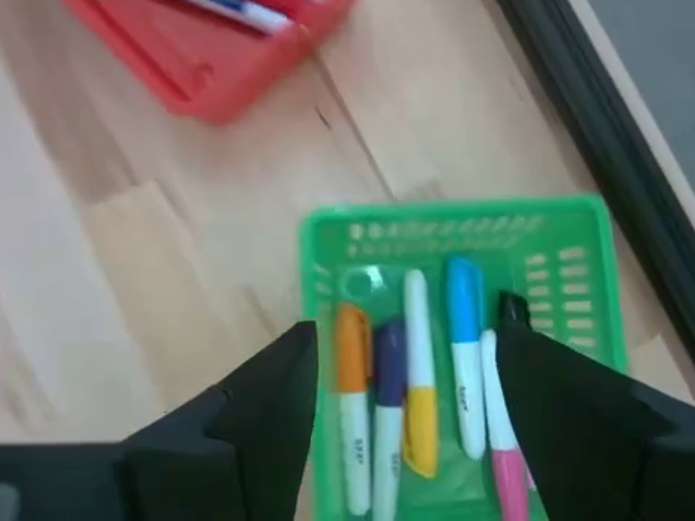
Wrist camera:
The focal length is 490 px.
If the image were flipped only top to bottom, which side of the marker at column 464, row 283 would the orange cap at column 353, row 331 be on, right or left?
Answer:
left
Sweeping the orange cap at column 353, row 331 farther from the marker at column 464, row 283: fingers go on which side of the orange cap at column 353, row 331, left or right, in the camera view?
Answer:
right
